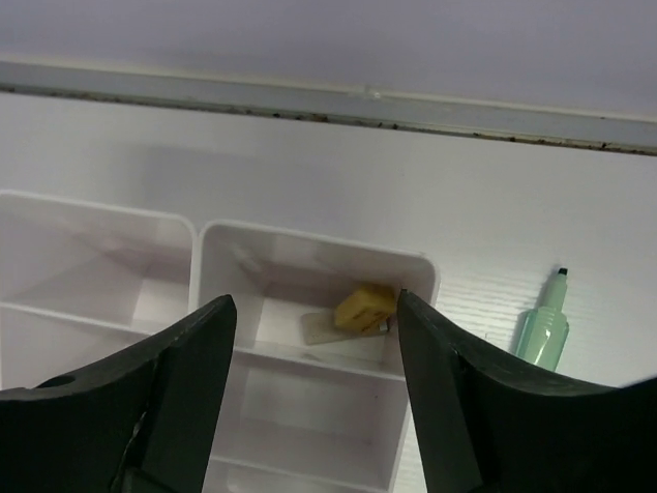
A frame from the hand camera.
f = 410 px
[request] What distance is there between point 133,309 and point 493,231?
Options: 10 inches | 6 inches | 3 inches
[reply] 10 inches
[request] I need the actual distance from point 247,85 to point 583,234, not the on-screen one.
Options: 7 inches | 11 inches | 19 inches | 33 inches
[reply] 11 inches
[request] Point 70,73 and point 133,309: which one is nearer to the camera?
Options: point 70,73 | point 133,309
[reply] point 133,309
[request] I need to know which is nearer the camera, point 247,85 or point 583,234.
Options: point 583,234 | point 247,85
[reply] point 583,234
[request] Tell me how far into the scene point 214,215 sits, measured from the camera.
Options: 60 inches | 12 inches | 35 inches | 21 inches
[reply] 12 inches
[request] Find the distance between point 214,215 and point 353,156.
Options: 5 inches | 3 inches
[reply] 5 inches
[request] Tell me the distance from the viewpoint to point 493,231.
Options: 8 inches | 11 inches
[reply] 11 inches
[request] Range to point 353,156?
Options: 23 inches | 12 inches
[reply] 12 inches
